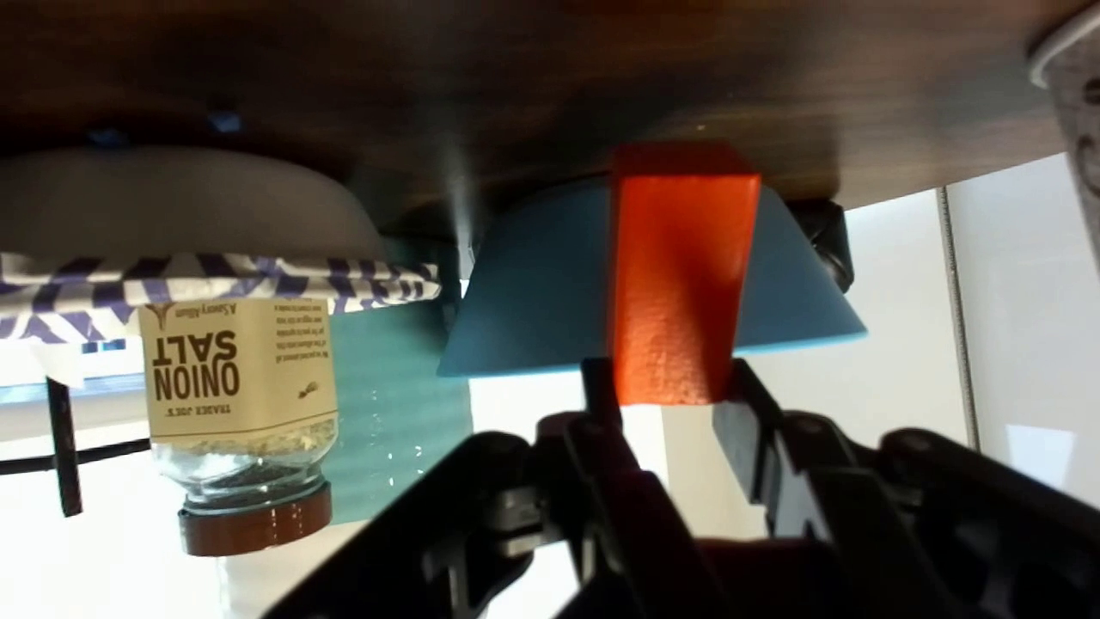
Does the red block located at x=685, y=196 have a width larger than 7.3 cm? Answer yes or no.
no
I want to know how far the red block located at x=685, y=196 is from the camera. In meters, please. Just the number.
0.136
